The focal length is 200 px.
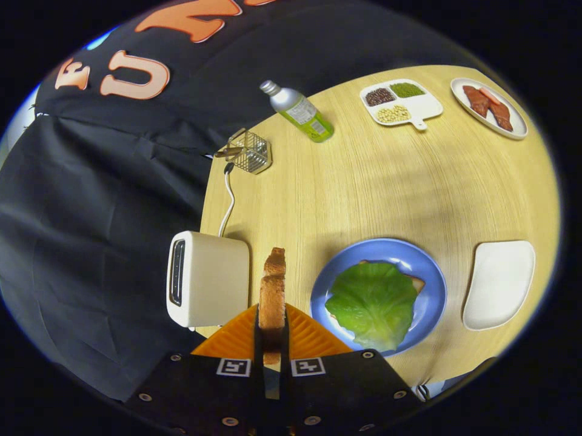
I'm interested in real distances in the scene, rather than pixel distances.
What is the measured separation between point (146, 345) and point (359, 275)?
90.6cm

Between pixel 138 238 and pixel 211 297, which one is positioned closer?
pixel 211 297

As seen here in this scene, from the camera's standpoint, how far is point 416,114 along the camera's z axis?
266 mm

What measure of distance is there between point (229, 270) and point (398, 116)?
0.491 m

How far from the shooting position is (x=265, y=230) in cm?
45.8

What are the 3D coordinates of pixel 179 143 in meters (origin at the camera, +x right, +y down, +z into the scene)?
(-0.575, -0.462, 0.867)

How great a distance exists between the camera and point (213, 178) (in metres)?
0.722

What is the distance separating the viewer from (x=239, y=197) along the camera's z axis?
22.19 inches

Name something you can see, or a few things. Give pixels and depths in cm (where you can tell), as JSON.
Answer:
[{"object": "blue plate", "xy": [428, 266], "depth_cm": 21.3}, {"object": "white divided dish", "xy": [401, 103], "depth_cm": 28.9}, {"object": "small wire basket", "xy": [250, 151]}, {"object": "white tray", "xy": [500, 284]}, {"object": "leafy greens", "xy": [373, 303], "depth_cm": 23.7}, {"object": "wooden table", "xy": [364, 181], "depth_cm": 33.3}]

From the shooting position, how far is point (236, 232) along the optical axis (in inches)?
20.62

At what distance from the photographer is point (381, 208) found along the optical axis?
30.3cm

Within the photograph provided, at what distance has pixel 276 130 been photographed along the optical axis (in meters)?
0.547

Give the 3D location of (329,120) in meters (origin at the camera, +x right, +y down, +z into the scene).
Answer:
(0.098, -0.269, 0.422)

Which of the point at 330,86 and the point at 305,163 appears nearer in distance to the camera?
the point at 305,163

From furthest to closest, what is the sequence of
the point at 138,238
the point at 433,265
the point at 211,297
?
the point at 138,238, the point at 211,297, the point at 433,265

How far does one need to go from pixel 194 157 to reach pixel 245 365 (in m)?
1.122

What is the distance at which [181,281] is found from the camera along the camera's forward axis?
318 mm

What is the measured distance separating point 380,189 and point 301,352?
0.998ft
